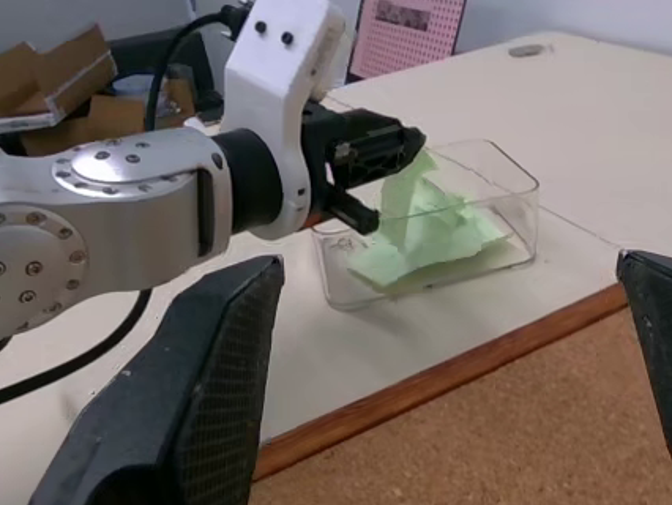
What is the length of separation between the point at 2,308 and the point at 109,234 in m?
0.044

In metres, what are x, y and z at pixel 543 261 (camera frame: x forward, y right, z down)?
(0.389, 0.133, 0.006)

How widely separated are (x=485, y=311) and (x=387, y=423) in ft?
0.329

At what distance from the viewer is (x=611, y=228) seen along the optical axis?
0.408 m

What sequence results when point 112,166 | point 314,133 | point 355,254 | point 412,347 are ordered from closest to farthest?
point 112,166, point 314,133, point 412,347, point 355,254

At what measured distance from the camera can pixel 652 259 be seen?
0.091 m

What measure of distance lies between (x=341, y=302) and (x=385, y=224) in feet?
0.181

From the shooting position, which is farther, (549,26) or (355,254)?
(549,26)

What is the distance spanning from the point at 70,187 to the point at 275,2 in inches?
4.61

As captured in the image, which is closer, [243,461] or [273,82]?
[243,461]

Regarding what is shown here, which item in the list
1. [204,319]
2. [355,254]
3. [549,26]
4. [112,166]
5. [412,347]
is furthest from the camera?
[549,26]

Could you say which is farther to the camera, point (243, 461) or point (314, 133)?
point (314, 133)

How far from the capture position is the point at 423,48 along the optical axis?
991mm

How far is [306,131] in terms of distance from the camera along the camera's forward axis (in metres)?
0.295

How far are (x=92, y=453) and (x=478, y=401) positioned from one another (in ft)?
0.840

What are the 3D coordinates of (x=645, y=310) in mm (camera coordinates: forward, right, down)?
(91, 47, 9)

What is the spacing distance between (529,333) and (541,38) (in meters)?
0.646

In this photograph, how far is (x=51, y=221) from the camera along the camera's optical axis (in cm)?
22.7

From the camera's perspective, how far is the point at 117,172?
0.814ft

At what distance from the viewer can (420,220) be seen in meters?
0.388

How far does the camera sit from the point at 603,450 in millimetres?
258

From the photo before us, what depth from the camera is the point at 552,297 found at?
1.168 feet

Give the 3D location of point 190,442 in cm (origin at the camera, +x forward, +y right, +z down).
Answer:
(6.3, -1.4, 1.8)
